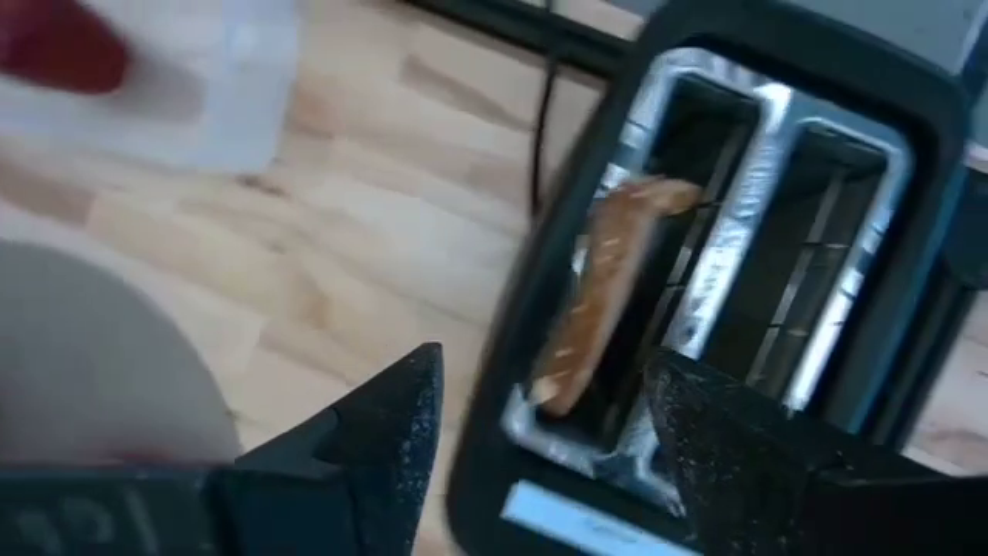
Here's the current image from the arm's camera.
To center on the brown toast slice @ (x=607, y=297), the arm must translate right.
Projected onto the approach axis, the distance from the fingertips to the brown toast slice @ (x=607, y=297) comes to 0.069 m.
